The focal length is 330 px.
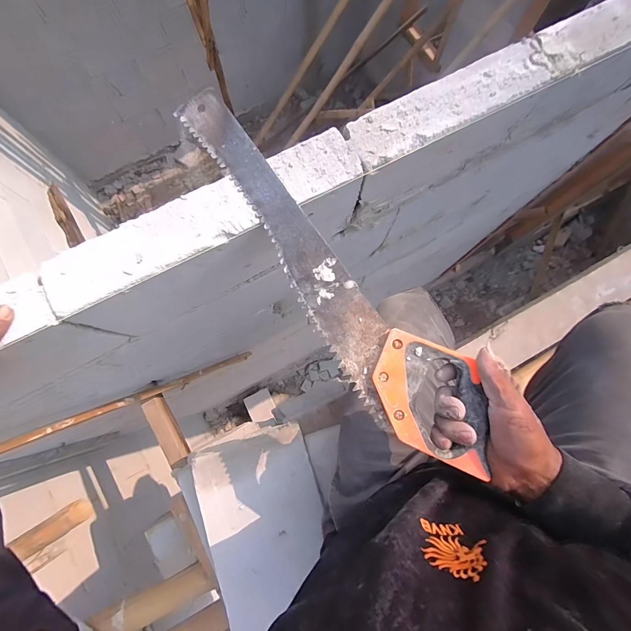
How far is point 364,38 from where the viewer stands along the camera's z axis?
2.053 metres

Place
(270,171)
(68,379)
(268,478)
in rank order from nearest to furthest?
(270,171)
(268,478)
(68,379)

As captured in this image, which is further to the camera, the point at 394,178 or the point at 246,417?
the point at 246,417

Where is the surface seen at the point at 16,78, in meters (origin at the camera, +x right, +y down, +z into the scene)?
(-1.683, -1.335, 1.883)

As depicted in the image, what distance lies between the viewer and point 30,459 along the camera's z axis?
0.998 metres

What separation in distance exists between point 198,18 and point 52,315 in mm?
2172

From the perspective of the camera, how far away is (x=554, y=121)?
23.46 inches

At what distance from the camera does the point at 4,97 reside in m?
1.895

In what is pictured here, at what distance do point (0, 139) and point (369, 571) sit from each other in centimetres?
263.3

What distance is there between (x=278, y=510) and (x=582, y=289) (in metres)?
0.956

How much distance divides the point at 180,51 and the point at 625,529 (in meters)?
2.886

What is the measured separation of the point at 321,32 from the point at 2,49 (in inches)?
70.53

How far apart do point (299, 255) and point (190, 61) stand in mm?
2549

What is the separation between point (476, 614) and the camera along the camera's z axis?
20.0cm

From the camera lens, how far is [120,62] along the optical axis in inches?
83.67

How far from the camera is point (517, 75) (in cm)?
44.5

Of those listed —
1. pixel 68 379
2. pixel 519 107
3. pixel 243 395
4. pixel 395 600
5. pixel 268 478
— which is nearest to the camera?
pixel 395 600

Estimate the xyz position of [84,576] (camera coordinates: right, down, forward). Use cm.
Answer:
(-70.4, 79.5, 102.0)

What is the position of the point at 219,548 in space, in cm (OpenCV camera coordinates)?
(-16.0, 38.8, 55.7)

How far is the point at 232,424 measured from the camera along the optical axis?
8.657ft

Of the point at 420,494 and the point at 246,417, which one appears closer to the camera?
the point at 420,494

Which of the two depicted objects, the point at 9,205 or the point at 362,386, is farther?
the point at 9,205

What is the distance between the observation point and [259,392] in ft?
8.378
